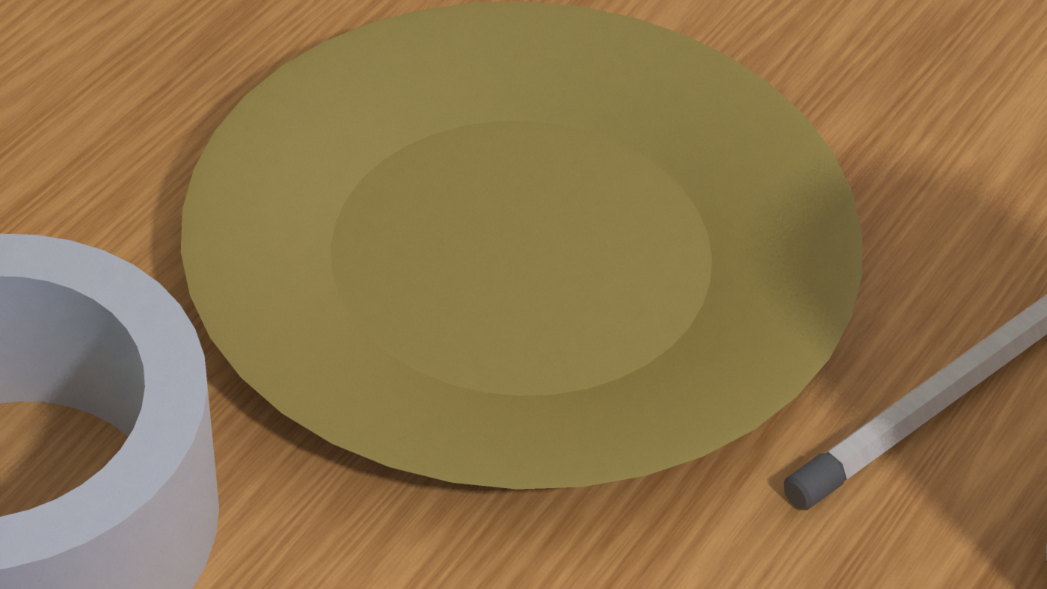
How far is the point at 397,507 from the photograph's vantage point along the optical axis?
1.971 feet

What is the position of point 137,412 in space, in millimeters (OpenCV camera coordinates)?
(-98, 30, 598)

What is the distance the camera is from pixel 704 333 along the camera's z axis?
25.06 inches

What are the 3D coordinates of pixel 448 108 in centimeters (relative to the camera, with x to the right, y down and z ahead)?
(-2.2, -5.5, 69.4)

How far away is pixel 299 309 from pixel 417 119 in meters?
0.09

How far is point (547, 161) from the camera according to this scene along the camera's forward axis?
683 mm

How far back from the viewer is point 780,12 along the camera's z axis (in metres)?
0.74

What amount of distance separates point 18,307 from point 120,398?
3.5cm

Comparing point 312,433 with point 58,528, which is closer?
point 58,528

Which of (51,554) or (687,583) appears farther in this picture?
(687,583)

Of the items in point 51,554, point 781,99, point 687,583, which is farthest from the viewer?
point 781,99

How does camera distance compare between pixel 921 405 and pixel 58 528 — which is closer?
pixel 58 528

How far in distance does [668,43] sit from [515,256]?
0.300 ft

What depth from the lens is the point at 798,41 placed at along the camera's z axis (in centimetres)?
73.0

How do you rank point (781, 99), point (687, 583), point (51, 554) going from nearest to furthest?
point (51, 554), point (687, 583), point (781, 99)

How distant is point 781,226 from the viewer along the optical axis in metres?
0.66

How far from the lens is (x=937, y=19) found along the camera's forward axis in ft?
2.42

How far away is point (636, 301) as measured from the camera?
25.47 inches

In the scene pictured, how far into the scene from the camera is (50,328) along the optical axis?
0.60 meters

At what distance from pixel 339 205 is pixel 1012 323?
18.9 cm

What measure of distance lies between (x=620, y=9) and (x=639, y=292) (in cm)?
12.5

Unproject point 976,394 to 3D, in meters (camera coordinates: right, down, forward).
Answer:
(0.122, 0.027, 0.634)

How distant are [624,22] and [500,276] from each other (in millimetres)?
103
